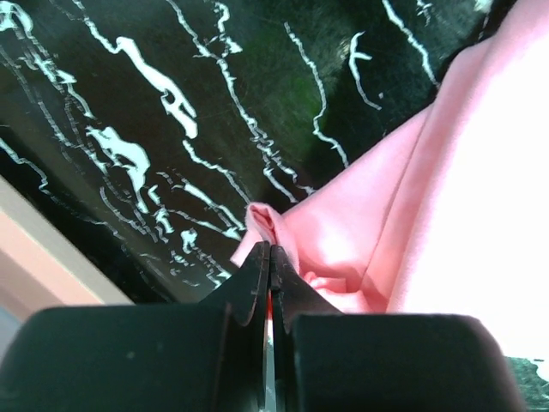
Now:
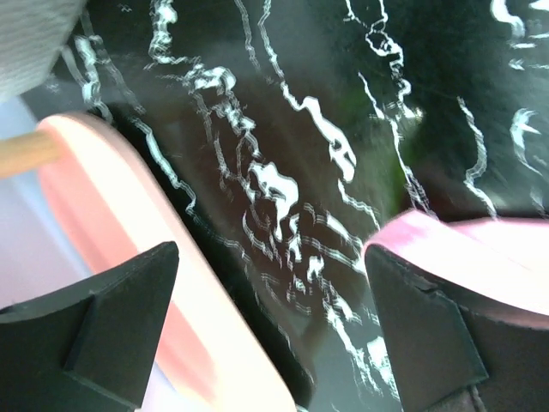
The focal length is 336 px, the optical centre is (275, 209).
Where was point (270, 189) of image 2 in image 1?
[117, 156]
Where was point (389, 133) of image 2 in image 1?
[220, 75]
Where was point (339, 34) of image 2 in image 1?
out of view
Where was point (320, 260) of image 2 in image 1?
[192, 232]
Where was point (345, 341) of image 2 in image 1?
hidden
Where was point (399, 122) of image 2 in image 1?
[226, 60]
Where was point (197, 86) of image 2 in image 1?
out of view
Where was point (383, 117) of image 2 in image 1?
[207, 55]
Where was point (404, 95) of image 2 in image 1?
[224, 23]
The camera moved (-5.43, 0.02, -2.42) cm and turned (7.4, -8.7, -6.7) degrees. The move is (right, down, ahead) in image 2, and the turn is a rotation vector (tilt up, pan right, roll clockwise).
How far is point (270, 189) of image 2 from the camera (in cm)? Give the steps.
Match in image 1: (117, 156)
Lens distortion: small
Without the rotation = (117, 156) rotated by (-7.4, 8.7, 6.7) degrees = (181, 188)
Disparity in x = 181 - 270 = -89 px
Pixels from centre = 181 - 275 = -94 px
Depth = (focal length * move right - pixels from centre * move ahead) / disparity = (336 * (-5.43) - (-94) * (-2.42)) / (-89) = (-1824.48 - 227.48) / (-89) = -2051.96 / (-89) = 23.1 cm
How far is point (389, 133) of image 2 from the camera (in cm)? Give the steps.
Match in image 1: (220, 75)
Lens distortion: small
Without the rotation = (220, 75) rotated by (-7.4, 8.7, 6.7) degrees = (285, 122)
Disparity in x = 285 - 389 = -104 px
Pixels from centre = 285 - 275 = 10 px
Depth = (focal length * move right - pixels from centre * move ahead) / disparity = (336 * (-5.43) - 10 * (-2.42)) / (-104) = (-1824.48 - (-24.2)) / (-104) = -1800.28 / (-104) = 17.3 cm
